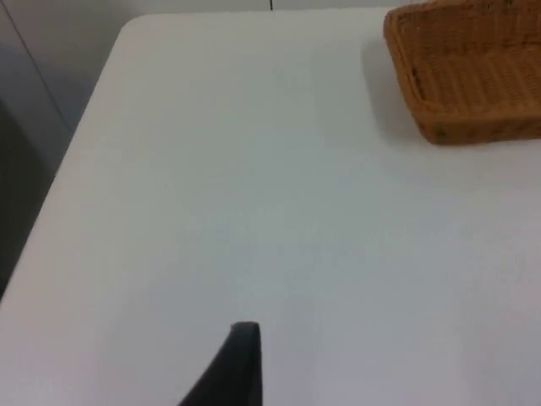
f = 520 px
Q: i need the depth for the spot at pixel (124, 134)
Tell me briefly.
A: Around 604 mm.
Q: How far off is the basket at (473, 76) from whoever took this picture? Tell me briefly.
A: About 621 mm from the camera.
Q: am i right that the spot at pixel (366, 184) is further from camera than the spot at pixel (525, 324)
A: Yep
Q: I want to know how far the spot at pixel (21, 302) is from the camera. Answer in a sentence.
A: It's 463 mm away.
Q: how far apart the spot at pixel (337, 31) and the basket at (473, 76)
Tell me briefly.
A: Estimated: 197 mm.
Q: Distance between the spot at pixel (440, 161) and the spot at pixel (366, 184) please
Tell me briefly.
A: Around 85 mm, point to point.
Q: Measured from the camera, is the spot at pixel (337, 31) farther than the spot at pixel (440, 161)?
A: Yep
